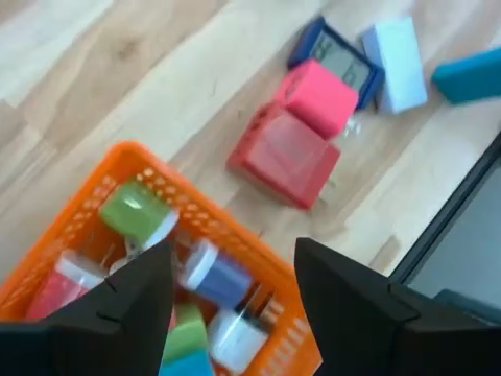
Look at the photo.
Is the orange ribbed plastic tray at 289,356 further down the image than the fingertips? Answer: yes
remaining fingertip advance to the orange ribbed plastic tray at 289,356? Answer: roughly 0.052 meters
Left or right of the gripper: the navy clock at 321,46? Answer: right
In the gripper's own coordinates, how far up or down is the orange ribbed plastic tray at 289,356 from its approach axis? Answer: down: 0.099 meters
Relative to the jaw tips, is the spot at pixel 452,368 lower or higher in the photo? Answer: lower
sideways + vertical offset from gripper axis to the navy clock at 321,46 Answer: right: 0.063 meters, up: 0.069 meters
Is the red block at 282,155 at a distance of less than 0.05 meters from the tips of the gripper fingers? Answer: no
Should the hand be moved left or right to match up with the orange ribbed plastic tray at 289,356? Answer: right
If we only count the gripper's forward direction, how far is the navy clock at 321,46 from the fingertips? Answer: roughly 0.139 meters
